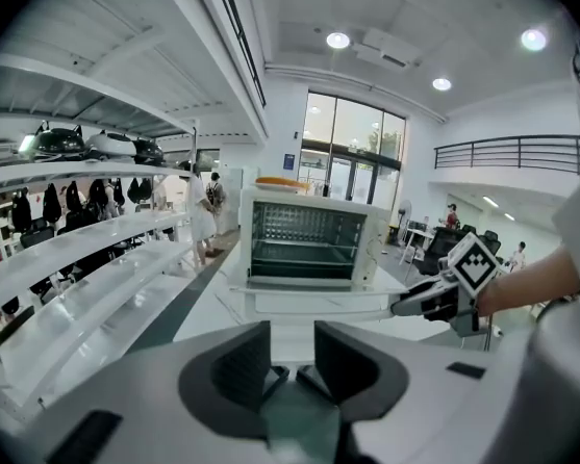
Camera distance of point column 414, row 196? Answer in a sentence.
Point column 414, row 196 has a depth from the camera of 4.52 metres.
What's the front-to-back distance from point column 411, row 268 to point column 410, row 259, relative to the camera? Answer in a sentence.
Relative to the camera, point column 410, row 259 is deeper than point column 411, row 268 by 0.48 metres.
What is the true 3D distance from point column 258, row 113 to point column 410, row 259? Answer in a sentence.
The distance of point column 258, row 113 from point column 410, row 259 is about 4.63 metres.
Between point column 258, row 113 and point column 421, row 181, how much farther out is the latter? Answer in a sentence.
Along the optical axis, point column 421, row 181 is offset behind point column 258, row 113 by 1.53 metres.
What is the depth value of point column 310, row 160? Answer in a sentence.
Point column 310, row 160 sits 4.57 metres from the camera.
